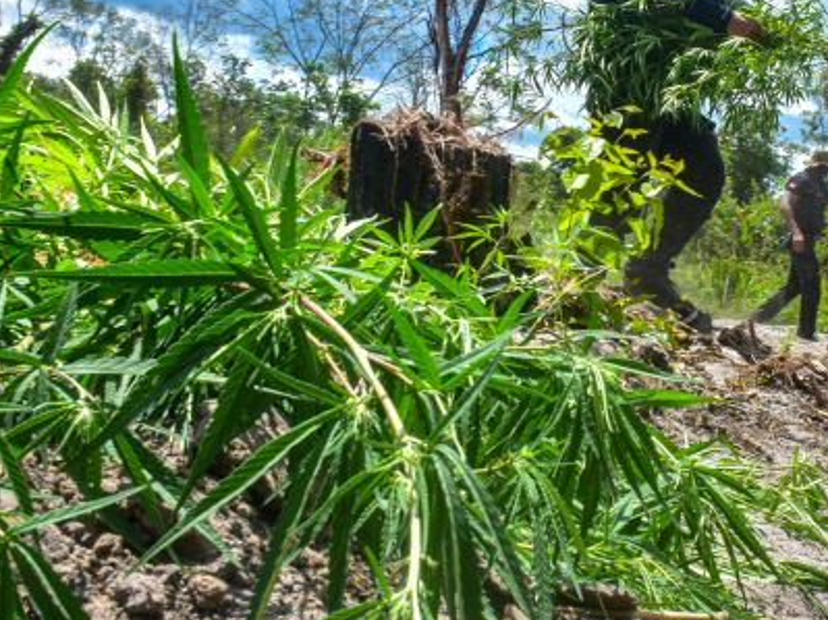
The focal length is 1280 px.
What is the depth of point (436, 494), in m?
1.373
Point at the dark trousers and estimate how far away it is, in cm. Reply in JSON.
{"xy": [692, 177], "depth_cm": 463.3}
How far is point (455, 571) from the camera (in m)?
1.358
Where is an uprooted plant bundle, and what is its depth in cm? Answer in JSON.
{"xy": [735, 67], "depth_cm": 402.0}
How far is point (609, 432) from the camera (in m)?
1.545
